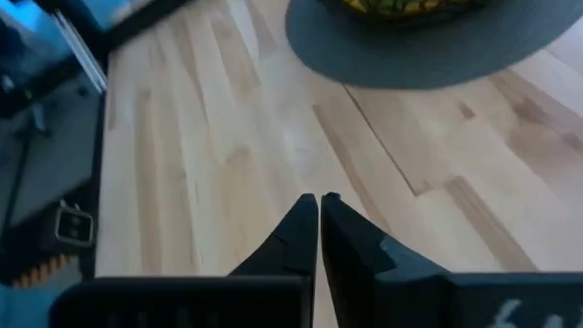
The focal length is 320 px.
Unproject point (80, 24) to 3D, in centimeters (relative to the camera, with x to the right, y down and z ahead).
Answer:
(-40.1, -26.7, 60.3)

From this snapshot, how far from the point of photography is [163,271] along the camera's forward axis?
1.146ft

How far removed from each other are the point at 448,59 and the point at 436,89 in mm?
40

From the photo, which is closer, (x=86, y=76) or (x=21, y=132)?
(x=86, y=76)

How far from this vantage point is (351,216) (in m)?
0.087

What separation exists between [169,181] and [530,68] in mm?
416

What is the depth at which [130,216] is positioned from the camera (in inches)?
16.25

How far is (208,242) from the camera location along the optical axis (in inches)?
13.58

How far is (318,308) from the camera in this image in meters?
0.268

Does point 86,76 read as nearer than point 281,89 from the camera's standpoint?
No

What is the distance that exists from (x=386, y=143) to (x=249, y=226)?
16.2cm

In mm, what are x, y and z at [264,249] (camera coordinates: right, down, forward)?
(-6, 18, 69)

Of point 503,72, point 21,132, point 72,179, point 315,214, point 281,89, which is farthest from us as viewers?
point 21,132

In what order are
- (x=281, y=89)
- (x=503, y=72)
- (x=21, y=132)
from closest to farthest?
1. (x=503, y=72)
2. (x=281, y=89)
3. (x=21, y=132)

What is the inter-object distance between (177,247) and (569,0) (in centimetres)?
47.8

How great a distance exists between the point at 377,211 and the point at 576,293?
258mm

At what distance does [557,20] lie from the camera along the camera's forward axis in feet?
0.995

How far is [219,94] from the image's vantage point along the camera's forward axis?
46.1cm

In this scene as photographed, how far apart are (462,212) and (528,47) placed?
18.2 cm

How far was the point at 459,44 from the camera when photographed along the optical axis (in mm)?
333

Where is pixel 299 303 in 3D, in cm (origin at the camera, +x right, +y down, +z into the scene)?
(0.1, 1.5, 3.4)

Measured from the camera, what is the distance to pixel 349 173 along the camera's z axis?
31.6cm
